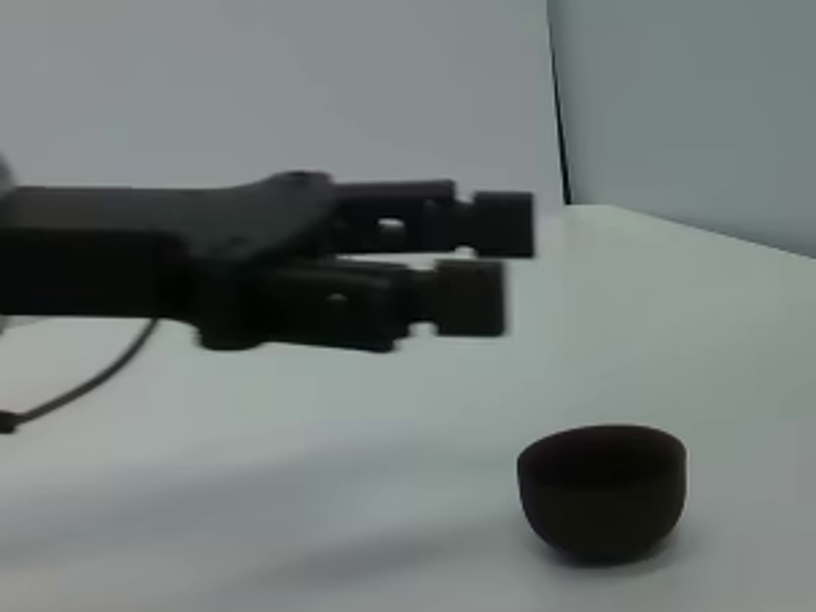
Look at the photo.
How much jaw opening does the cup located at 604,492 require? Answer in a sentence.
The real width of the cup located at 604,492 is roughly 4.8 centimetres.

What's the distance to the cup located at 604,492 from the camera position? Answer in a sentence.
The cup located at 604,492 is at a depth of 46.8 centimetres.

